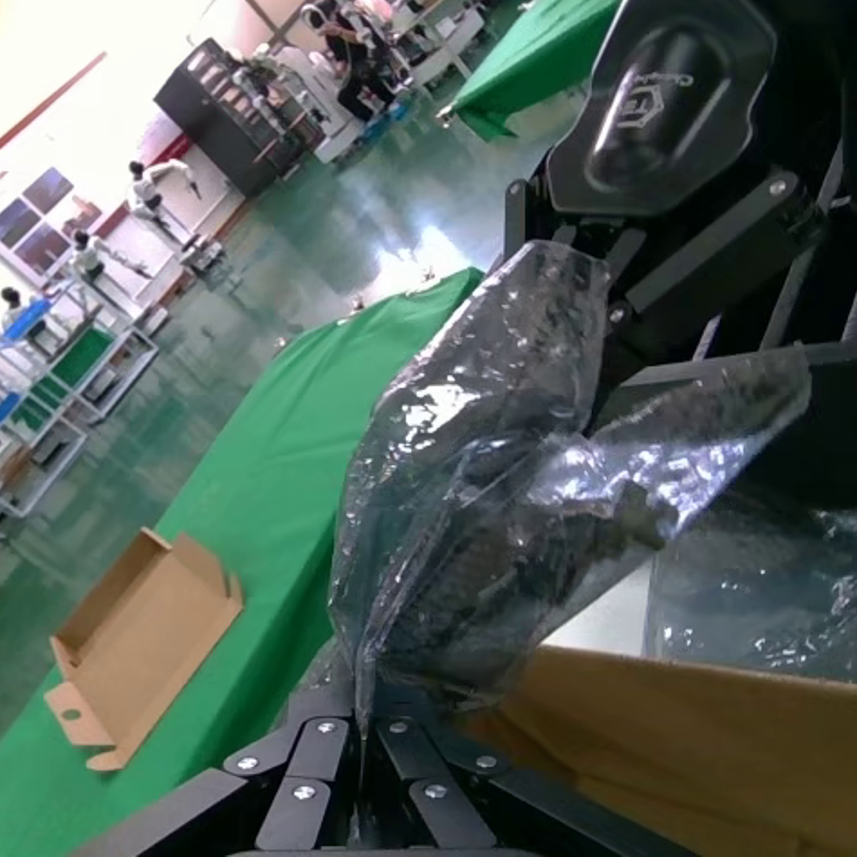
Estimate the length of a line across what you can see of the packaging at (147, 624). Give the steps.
True span ~ 29.3 cm
Endpoints: (64, 732), (204, 551)
Apparent span = sqrt((204 - 64)**2 + (732 - 551)**2) = 229 px
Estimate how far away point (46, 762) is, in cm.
100.2
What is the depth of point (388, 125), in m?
6.501
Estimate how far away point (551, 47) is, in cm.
164.4
